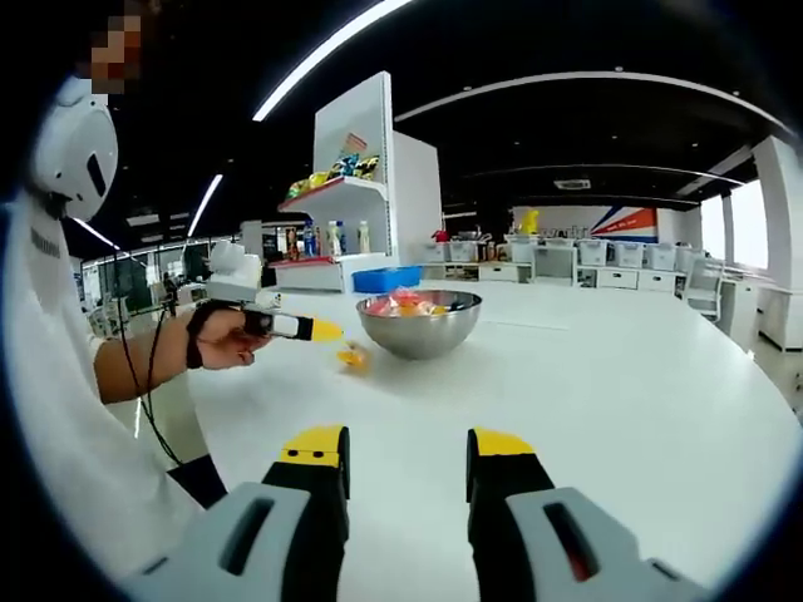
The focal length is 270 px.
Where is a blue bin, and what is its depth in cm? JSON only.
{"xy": [383, 281], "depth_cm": 107.5}
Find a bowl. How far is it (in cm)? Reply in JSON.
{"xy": [422, 337], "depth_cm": 34.6}
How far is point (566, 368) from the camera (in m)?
0.329
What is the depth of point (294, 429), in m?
0.238
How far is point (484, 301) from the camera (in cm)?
80.9
